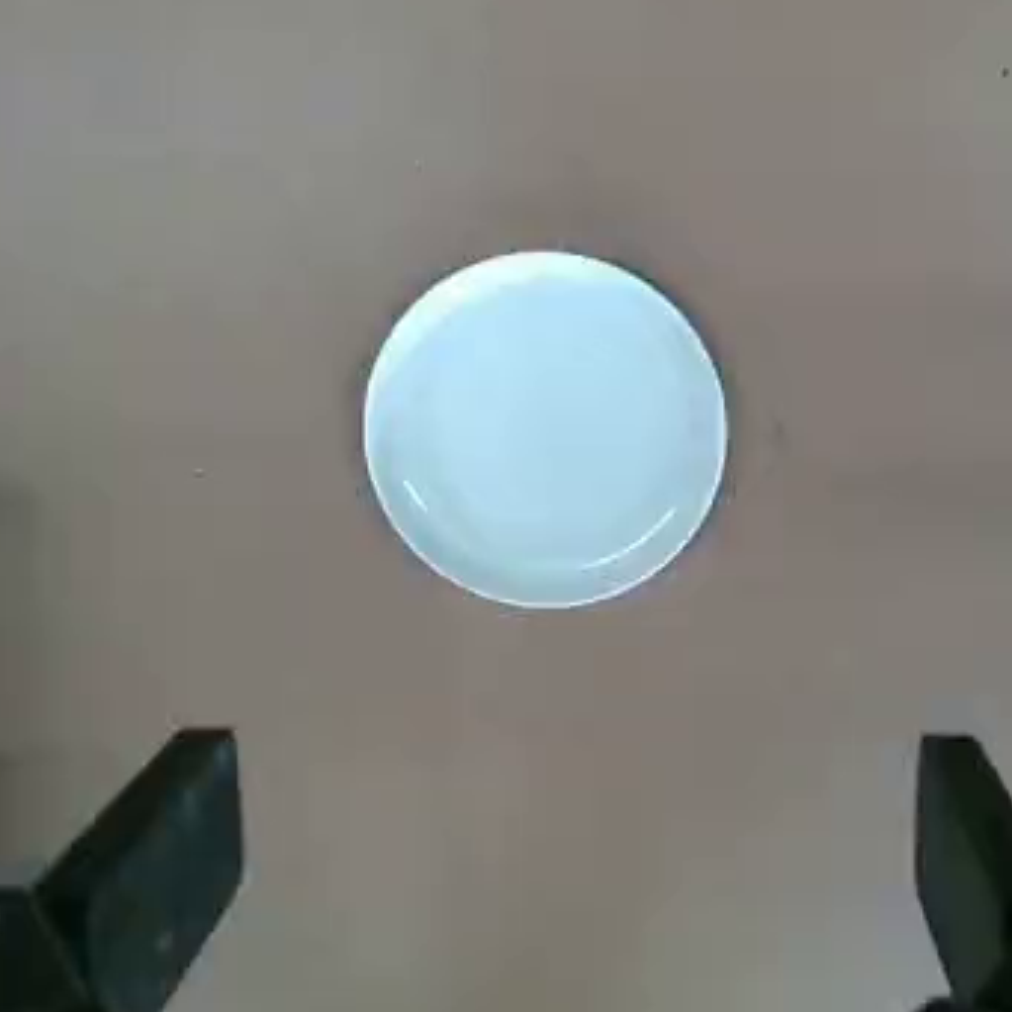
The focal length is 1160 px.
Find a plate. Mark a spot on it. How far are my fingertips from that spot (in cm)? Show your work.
Where the fingertips would meet: pixel (585, 752), depth ≈ 15.6 cm
Plate: pixel (544, 405), depth ≈ 59.4 cm
Forward = object depth − fingertip depth = 59.4 − 15.6 = 43.8 cm
Right of the fingertips ≈ -4.4 cm
Down from the fingertips ≈ -3.7 cm
Straight-line distance = √(forward² + right² + down²) = √(43.8² + (-4.4)² + (-3.7)²) = 44.2 cm
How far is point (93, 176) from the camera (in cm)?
58.5
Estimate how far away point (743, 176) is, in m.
0.59
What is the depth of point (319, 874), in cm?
64.7
